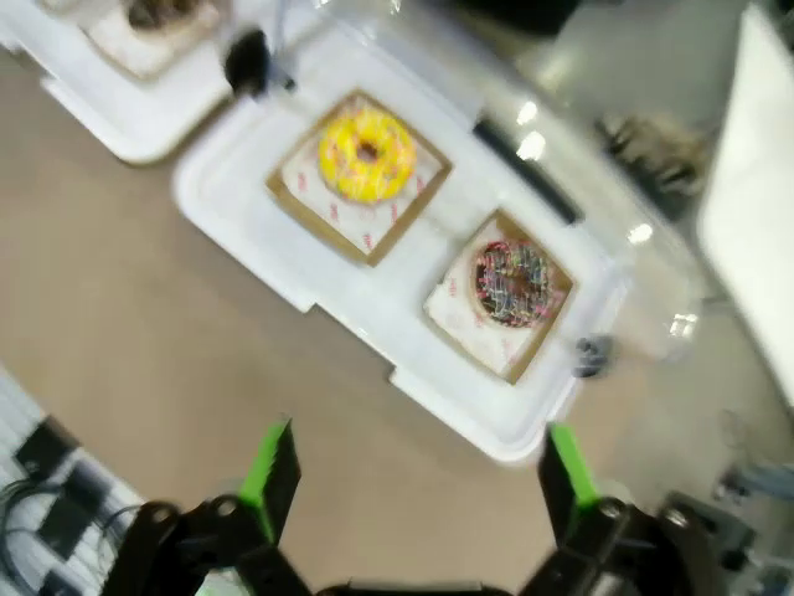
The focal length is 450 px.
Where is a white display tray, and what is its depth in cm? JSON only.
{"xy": [503, 416], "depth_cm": 45.8}
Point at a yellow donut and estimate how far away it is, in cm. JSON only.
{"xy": [367, 152], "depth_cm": 41.2}
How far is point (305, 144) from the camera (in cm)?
40.6
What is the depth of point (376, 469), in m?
0.43
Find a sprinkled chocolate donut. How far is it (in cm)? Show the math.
Location: (514, 291)
Endpoints: (511, 241), (516, 327)
Size in pixels = √((516 - 511)² + (327 - 241)²) = 86 px
Physical size ≈ 8.7 cm
Depth = focal length × physical size / size in pixels = 450 × 8.7 / 86 = 45.5 cm
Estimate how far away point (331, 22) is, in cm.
42.5
